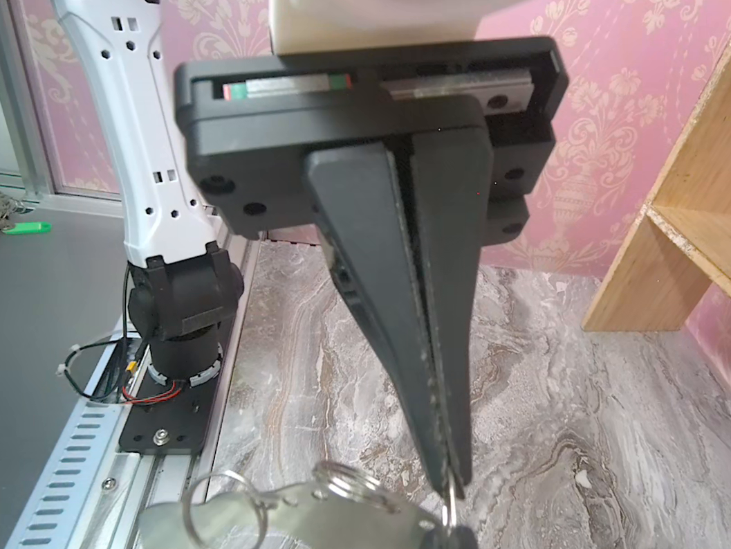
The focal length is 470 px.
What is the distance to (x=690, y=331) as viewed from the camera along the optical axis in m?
0.725

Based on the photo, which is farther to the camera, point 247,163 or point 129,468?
point 129,468

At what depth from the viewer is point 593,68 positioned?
671mm

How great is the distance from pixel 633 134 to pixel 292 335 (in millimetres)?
625

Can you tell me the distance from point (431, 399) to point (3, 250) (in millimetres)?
698

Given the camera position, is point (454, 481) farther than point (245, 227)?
No

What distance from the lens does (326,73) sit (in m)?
0.119

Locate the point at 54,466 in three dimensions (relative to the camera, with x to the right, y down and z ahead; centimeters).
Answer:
(-26.0, 15.5, 44.9)

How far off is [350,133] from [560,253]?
842mm

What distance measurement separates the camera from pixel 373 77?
0.117 metres

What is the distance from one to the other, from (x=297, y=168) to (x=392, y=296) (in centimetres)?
3.9

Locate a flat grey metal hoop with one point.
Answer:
(282, 531)

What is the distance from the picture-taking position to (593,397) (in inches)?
22.99

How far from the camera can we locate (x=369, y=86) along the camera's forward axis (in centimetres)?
11.6

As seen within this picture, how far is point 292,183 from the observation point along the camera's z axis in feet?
0.418

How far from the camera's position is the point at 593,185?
2.555 ft

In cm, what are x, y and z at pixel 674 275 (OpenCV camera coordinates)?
(47.1, 0.2, 64.0)

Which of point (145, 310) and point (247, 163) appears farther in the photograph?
point (145, 310)
